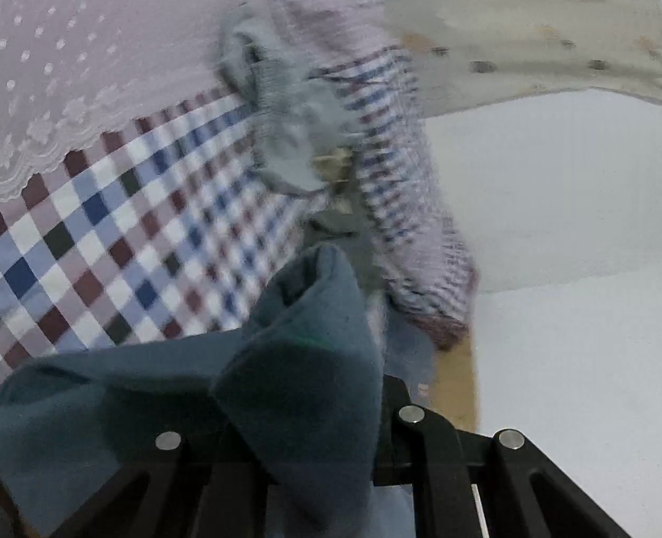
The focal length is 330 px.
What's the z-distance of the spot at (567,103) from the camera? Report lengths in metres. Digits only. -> 1.018
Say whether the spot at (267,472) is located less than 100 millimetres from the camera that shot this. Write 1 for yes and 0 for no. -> 1
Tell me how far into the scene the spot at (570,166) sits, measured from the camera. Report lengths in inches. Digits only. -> 46.8
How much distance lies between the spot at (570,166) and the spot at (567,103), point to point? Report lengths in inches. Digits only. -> 12.2
